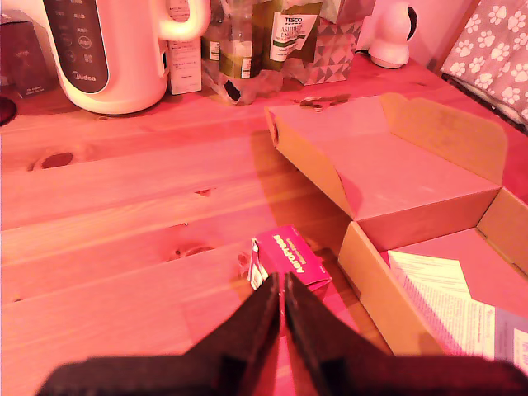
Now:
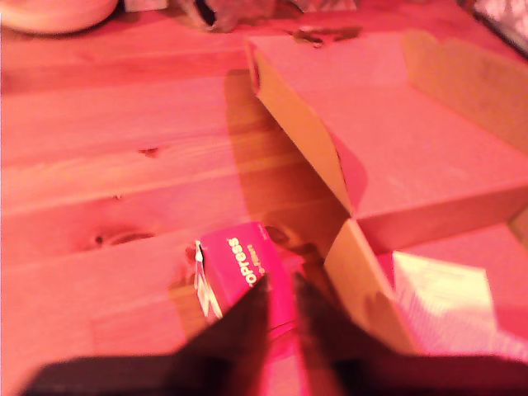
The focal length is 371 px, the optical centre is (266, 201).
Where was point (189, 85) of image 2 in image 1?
[224, 144]
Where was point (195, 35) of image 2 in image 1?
[224, 108]
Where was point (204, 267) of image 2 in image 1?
[258, 255]
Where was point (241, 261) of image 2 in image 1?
[283, 248]
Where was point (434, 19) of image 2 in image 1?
[408, 81]
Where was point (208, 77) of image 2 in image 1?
[238, 137]
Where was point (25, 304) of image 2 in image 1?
[135, 294]
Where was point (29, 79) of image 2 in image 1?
[109, 148]
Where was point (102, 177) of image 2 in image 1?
[173, 211]
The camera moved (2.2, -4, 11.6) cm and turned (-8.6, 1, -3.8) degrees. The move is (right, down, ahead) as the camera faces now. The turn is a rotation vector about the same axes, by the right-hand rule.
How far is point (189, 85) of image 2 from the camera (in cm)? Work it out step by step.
Same point in image 1: (224, 144)
Lens distortion: small
Without the rotation = (224, 144) rotated by (8.6, -1, 3.8) degrees = (222, 82)
Disparity in x = 222 − 189 = 33 px
Pixels from centre = 222 − 266 = -44 px
Depth = (focal length × move right − pixels from centre × move ahead) / disparity = (371 × 2.2 − (-44) × 11.6) / 33 = (816.2 − (-510.4)) / 33 = 1326.6 / 33 = 40.2 cm
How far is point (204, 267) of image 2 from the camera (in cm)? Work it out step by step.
Same point in image 1: (258, 255)
Lens distortion: small
Without the rotation = (258, 255) rotated by (8.6, -1, 3.8) degrees = (250, 198)
Disparity in y = 198 − 267 = -69 px
Pixels from centre = 198 − 201 = -3 px
Depth = (focal length × move down − pixels from centre × move ahead) / disparity = (371 × (-4) − (-3) × 11.6) / (-69) = (-1484 − (-34.8)) / (-69) = -1449.2 / (-69) = 21.0 cm
